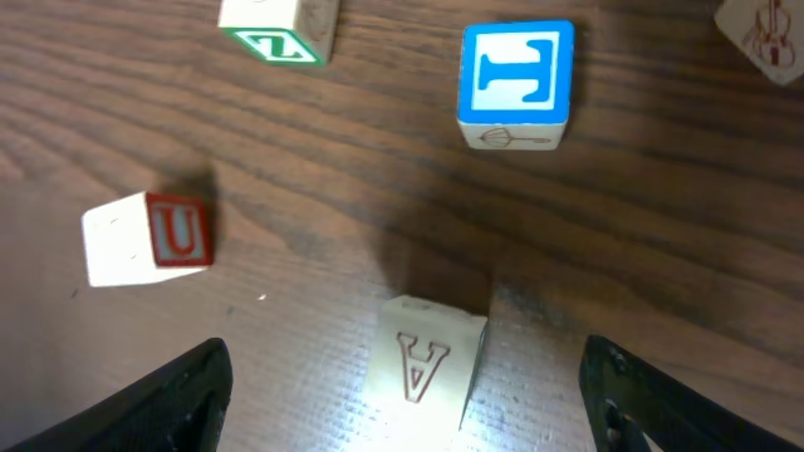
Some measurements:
Which side of the photo, top or bottom, should a crop start from so that the blue-faced cube near x=515, y=75 disappears before the block near x=426, y=358? top
If y counts upward from the bottom of the image, does max(y of the blue-faced cube near x=515, y=75, y of the block near x=426, y=358) equal the y of the blue-faced cube near x=515, y=75? yes
